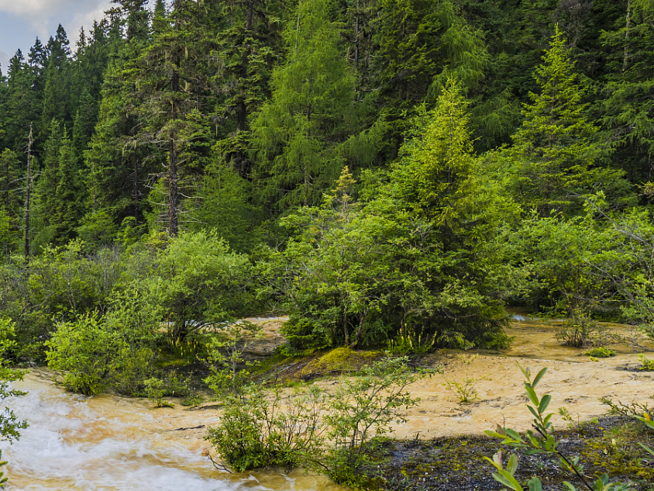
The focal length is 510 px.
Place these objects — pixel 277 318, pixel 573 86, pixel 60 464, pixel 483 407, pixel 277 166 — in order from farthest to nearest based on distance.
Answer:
pixel 573 86, pixel 277 166, pixel 277 318, pixel 483 407, pixel 60 464

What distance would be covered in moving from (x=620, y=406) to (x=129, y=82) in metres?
21.1

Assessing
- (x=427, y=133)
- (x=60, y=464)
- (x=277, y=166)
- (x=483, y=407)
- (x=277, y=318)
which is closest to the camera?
(x=60, y=464)

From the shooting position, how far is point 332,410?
26.1 ft

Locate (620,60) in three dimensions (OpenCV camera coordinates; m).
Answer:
(11.68, -7.51, 26.61)

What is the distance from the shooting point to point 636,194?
20.2 meters

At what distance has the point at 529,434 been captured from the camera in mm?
1710

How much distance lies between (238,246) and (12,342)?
13556mm

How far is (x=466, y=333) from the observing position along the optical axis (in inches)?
494

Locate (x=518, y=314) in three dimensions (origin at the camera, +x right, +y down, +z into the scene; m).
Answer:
(5.48, 2.32, 17.47)

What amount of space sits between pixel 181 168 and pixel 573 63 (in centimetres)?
1685

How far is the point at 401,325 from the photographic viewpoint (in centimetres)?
1228

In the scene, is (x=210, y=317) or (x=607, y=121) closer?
(x=210, y=317)

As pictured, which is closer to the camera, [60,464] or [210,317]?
[60,464]

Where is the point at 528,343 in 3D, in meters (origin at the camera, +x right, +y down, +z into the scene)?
(4.44, 2.45, 13.29)

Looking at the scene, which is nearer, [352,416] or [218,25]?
[352,416]

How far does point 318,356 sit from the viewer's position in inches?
484

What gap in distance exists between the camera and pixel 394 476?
6969 millimetres

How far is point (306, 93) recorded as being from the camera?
2042 centimetres

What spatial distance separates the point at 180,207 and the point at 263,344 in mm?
9835

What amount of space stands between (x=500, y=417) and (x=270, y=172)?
1492 centimetres

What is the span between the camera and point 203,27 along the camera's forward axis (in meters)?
19.8

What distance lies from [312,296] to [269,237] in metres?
7.50
